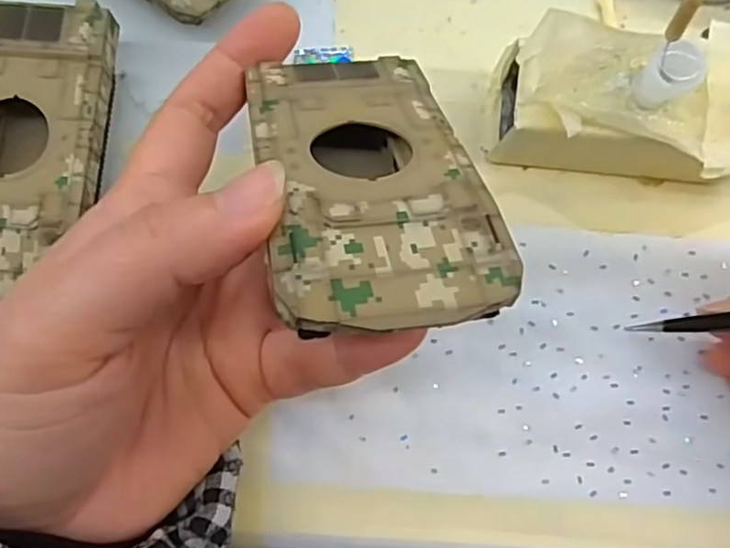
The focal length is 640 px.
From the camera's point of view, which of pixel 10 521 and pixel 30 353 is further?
pixel 10 521

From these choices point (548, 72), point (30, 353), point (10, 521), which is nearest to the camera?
point (30, 353)

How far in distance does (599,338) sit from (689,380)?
0.100ft

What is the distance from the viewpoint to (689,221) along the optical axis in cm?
21.8

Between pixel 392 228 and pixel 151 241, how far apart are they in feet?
0.16

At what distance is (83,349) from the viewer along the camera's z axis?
0.12m

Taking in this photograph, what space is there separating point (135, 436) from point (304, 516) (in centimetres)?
6.4

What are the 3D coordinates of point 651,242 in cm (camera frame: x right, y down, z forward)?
(9.5, -1.1, 21.7)

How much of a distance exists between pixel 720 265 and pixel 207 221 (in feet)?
0.57

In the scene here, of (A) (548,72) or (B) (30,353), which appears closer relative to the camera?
(B) (30,353)

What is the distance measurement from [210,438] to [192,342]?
2.6 centimetres

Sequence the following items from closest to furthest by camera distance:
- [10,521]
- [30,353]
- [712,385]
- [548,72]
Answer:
[30,353]
[10,521]
[548,72]
[712,385]

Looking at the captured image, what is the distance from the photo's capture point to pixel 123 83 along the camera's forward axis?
8.65 inches

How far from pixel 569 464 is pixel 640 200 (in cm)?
9.0

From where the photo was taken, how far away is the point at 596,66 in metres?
0.19

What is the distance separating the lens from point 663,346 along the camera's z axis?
0.21m

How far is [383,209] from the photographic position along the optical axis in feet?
0.45

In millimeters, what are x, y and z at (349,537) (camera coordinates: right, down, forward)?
(-5, 80, 197)

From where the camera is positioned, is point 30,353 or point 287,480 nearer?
point 30,353

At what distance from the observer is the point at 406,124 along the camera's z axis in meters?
0.16

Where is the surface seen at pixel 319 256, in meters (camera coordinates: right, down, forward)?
(-0.009, -0.004, 0.127)

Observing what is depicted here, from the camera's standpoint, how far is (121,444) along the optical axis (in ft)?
0.52

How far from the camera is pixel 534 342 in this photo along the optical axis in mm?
210
